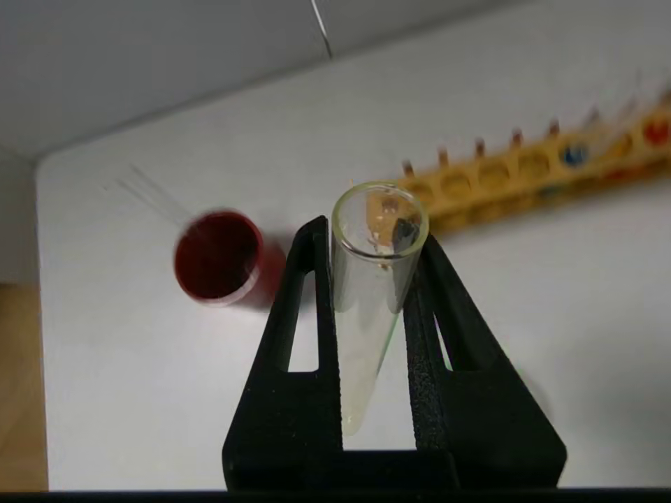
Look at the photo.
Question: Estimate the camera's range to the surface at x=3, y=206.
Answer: The depth of the surface at x=3, y=206 is 65.7 centimetres.

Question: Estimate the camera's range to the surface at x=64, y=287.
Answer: The depth of the surface at x=64, y=287 is 51.3 centimetres.

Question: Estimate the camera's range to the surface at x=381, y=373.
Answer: The depth of the surface at x=381, y=373 is 42.3 centimetres.

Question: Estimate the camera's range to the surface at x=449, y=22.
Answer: The depth of the surface at x=449, y=22 is 47.5 centimetres.

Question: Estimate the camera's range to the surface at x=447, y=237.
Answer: The depth of the surface at x=447, y=237 is 43.9 centimetres.

